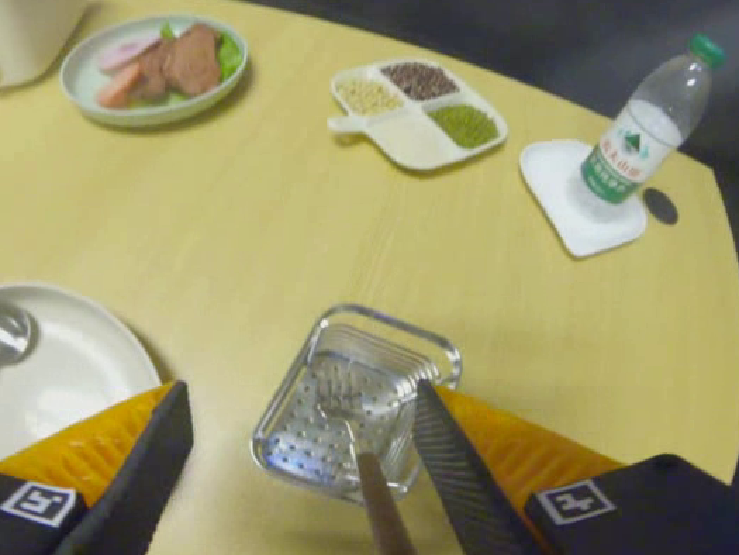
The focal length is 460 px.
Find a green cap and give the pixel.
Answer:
[707,51]

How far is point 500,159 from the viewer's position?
0.427 metres

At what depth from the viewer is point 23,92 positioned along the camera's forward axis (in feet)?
1.220

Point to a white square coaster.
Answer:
[575, 197]

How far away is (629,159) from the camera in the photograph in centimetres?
32.6

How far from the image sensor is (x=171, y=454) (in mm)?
118

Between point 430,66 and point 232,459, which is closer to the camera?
point 232,459

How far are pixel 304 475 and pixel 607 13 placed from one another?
0.634 meters

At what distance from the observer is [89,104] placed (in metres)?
0.367

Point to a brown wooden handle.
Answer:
(370,476)

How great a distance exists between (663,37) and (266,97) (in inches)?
20.17

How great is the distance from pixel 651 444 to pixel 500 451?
309 mm

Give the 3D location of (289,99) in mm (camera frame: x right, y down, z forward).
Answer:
(-79, -204, 426)

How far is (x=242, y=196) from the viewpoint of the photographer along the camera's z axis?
35.9cm

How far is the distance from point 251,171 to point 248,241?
0.260 ft

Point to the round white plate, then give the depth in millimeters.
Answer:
(68, 378), 256 millimeters

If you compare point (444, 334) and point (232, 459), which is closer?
point (232, 459)

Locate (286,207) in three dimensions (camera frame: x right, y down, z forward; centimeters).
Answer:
(-6.6, -6.3, 36.0)

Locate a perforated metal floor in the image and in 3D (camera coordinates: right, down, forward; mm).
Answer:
(352, 399), at (-9, 89, 285)

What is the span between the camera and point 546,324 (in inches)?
13.71

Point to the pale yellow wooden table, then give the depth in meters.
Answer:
(237, 251), 0.335 meters

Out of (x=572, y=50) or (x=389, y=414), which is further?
(x=572, y=50)

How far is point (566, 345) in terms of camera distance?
1.122 ft
